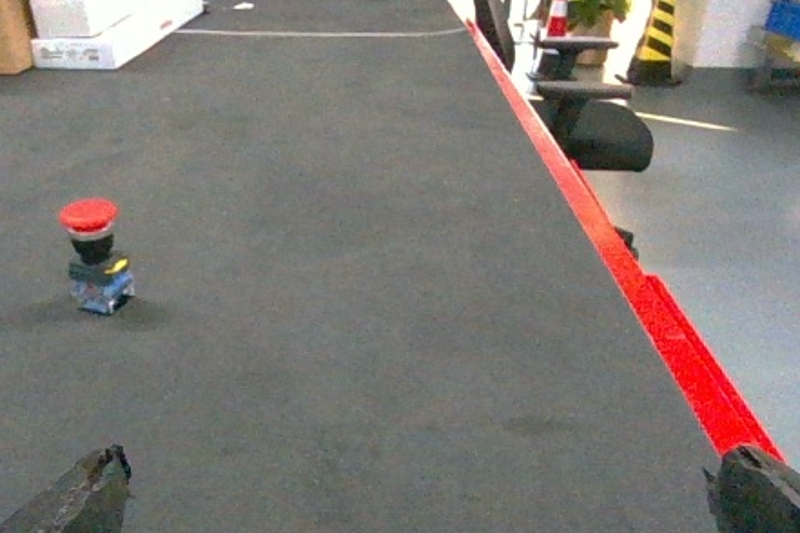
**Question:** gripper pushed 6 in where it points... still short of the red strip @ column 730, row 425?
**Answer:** yes

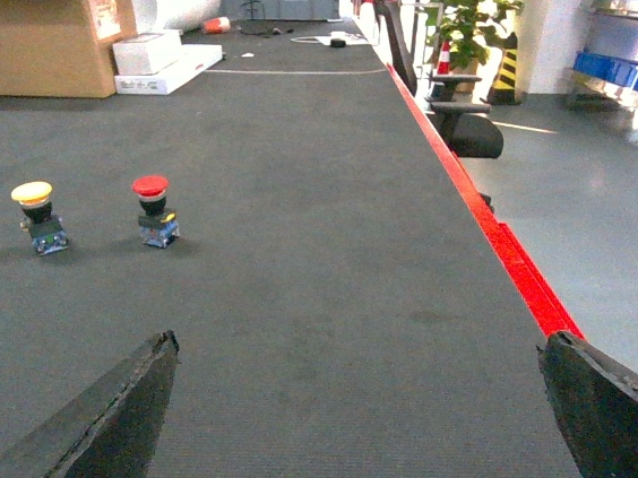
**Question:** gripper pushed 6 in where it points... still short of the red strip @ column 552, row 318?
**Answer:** yes

